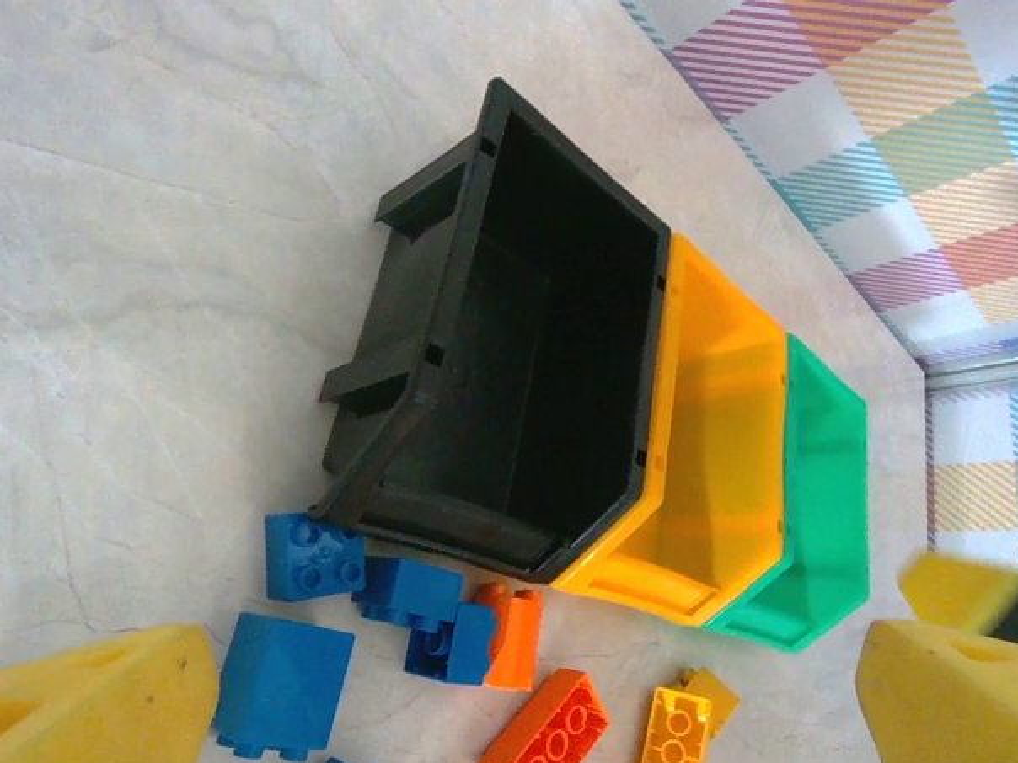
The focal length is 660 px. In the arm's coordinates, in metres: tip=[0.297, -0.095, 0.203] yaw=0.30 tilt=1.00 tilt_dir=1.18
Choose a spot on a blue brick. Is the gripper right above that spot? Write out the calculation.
Blue brick: pixel (450, 656)
Going straight down, the gripper lands at: (145, 611)
Gap right in the picture ≈ 0.104 m
Gap up in the picture ≈ -0.019 m
Picture right, in the arm's axes = (cos(yaw), sin(yaw)) = (cos(0.30), sin(0.30)) = (0.955, 0.296)
Picture up, in the arm's axes = (-sin(yaw), cos(yaw)) = (-0.296, 0.955)
Move = gap right × picture right + gap up × picture up = 0.104 × (0.955, 0.296) + (-0.019) × (-0.296, 0.955) = (0.105, 0.013) m
Goal = tip + move = (0.297, -0.095) + (0.105, 0.013) = (0.402, -0.082) m
Length of the move = √(0.105² + 0.013²) = 0.106 m
Lined up (within 0.02 m)? 0.106 ≥ 0.02, so no
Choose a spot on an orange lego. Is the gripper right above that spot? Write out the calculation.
Orange lego: pixel (541, 748)
Going straight down, the gripper lands at: (145, 611)
Gap right in the picture ≈ 0.166 m
Gap up in the picture ≈ -0.065 m
Picture right, in the arm's axes = (cos(yaw), sin(yaw)) = (cos(0.30), sin(0.30)) = (0.955, 0.296)
Picture up, in the arm's axes = (-sin(yaw), cos(yaw)) = (-0.296, 0.955)
Move = gap right × picture right + gap up × picture up = 0.166 × (0.955, 0.296) + (-0.065) × (-0.296, 0.955) = (0.178, -0.013) m
Goal = tip + move = (0.297, -0.095) + (0.178, -0.013) = (0.475, -0.108) m
Length of the move = √(0.178² + (-0.013)²) = 0.178 m
Lined up (within 0.02 m)? 0.178 ≥ 0.02, so no
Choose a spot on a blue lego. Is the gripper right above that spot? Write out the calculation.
Blue lego: pixel (282, 674)
Going straight down, the gripper lands at: (145, 611)
Gap right in the picture ≈ 0.035 m
Gap up in the picture ≈ -0.019 m
Picture right, in the arm's axes = (cos(yaw), sin(yaw)) = (cos(0.30), sin(0.30)) = (0.955, 0.296)
Picture up, in the arm's axes = (-sin(yaw), cos(yaw)) = (-0.296, 0.955)
Move = gap right × picture right + gap up × picture up = 0.035 × (0.955, 0.296) + (-0.019) × (-0.296, 0.955) = (0.039, -0.008) m
Goal = tip + move = (0.297, -0.095) + (0.039, -0.008) = (0.336, -0.103) m
Length of the move = √(0.039² + (-0.008)²) = 0.040 m
Lined up (within 0.02 m)? 0.040 ≥ 0.02, so no
